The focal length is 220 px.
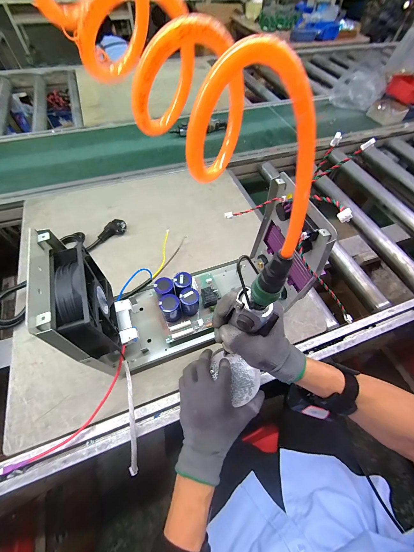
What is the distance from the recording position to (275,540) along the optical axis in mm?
348

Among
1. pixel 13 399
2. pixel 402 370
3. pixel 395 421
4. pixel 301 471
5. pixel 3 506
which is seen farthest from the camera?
pixel 402 370

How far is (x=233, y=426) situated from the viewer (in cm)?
34.0

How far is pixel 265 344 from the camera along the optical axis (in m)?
0.251

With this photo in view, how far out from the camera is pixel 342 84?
1053 mm

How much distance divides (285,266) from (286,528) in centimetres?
46.0

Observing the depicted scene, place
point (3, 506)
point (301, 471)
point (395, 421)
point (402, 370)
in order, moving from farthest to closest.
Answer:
point (402, 370), point (3, 506), point (301, 471), point (395, 421)

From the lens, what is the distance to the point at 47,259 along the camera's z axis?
0.272 meters

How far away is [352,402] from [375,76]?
140.4cm

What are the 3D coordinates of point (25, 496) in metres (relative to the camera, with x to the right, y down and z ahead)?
(-0.455, 0.552, 0.555)

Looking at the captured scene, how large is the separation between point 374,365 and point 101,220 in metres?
1.206

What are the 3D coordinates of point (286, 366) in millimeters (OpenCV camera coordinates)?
(101, 114, 280)

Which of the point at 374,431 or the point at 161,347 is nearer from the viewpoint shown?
the point at 374,431

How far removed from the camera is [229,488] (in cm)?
44.6

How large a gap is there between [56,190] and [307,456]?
931 mm

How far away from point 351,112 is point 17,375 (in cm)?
147.6

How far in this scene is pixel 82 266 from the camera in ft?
0.888

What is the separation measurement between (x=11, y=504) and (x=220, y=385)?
61.8cm

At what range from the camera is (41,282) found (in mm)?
243

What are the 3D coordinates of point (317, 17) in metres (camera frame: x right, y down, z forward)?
(0.810, -1.888, 1.619)

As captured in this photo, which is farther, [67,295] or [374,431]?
[374,431]

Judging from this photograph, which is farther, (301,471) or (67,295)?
(301,471)

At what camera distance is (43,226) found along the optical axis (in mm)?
562
